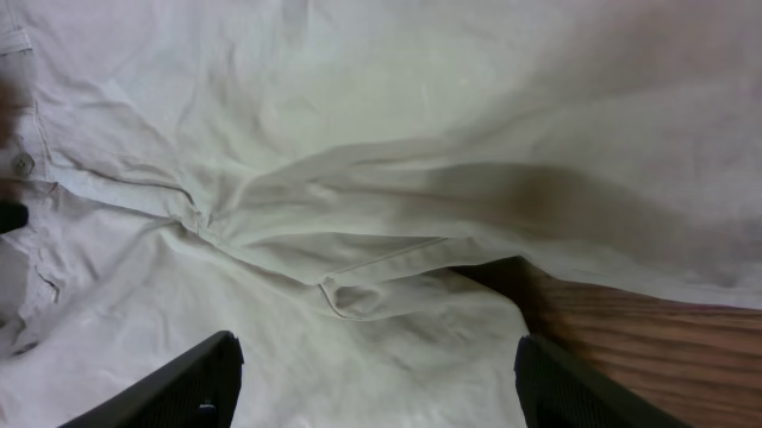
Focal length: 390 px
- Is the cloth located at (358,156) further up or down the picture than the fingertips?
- Up
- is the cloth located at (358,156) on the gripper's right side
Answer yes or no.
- No
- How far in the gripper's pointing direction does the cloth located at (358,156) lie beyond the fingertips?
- Approx. 5.0 inches
